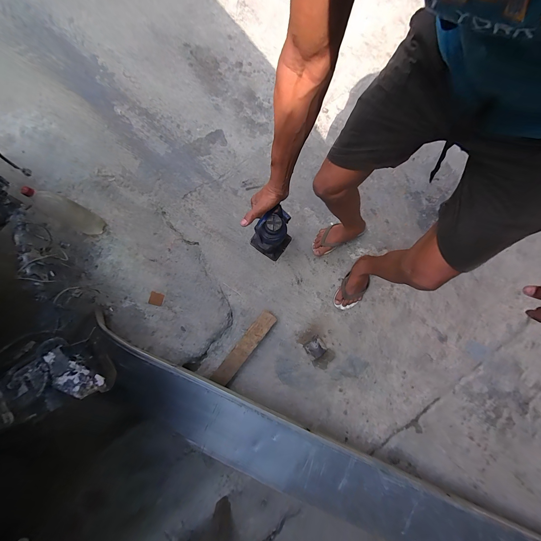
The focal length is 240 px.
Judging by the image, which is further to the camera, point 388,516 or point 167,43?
point 167,43

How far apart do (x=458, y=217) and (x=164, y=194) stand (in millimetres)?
1093

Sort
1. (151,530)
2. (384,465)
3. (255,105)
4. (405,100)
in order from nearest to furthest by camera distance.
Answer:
(405,100)
(384,465)
(151,530)
(255,105)

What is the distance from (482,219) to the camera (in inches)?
17.69

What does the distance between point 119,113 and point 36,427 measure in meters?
1.322

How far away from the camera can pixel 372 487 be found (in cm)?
77.6

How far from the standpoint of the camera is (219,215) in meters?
1.086

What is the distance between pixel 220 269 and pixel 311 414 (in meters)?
0.674

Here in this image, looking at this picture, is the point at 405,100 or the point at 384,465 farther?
the point at 384,465

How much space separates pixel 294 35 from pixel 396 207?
0.924 meters

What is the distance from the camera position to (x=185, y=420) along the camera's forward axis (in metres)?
0.809

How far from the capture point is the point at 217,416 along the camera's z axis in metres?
0.801

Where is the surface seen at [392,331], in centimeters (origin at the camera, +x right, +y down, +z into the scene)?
(49.5, 24.7, 97.6)

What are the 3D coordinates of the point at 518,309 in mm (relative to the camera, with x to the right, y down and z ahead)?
(954, 149, 930)

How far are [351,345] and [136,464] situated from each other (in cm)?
92.7

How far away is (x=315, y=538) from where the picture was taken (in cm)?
85.6

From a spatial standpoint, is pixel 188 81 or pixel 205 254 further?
pixel 188 81

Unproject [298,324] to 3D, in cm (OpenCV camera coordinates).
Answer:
(11.1, 21.8, 97.5)

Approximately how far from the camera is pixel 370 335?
97.4 cm

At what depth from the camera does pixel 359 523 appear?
766 millimetres

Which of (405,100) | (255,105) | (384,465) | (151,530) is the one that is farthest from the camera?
(255,105)

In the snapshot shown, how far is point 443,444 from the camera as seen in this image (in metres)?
0.896

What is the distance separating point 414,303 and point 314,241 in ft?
1.590
